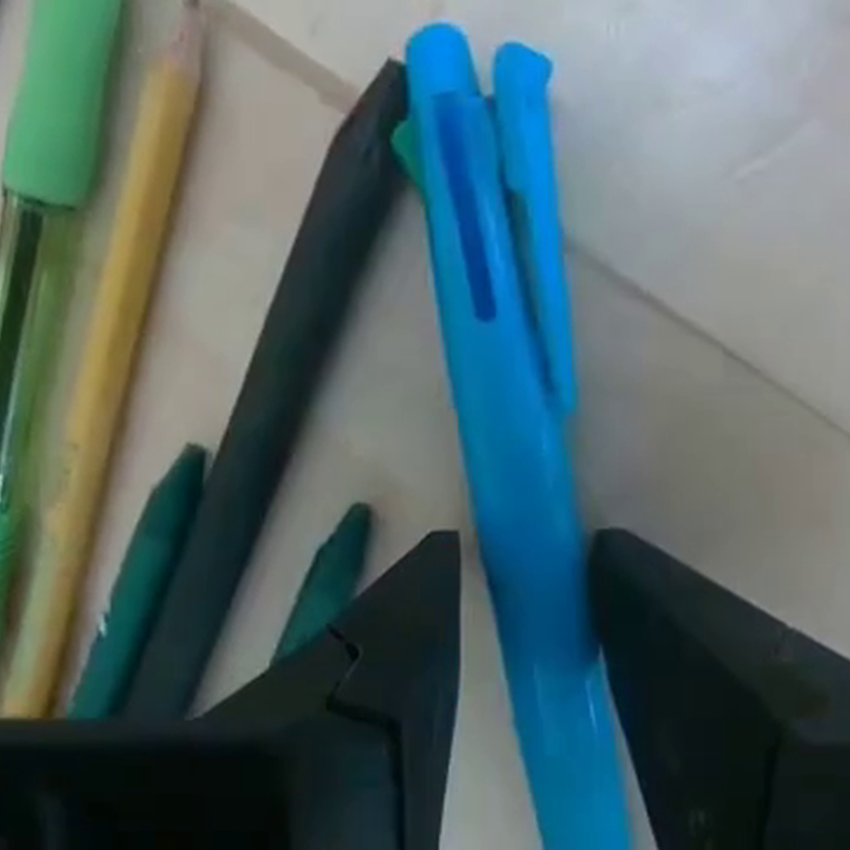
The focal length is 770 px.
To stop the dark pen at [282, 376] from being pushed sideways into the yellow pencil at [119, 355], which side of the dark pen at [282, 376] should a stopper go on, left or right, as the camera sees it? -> Left.
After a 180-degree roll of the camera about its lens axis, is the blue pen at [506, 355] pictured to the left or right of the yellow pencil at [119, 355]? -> Left.
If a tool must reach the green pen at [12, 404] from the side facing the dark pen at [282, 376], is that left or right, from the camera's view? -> Right.
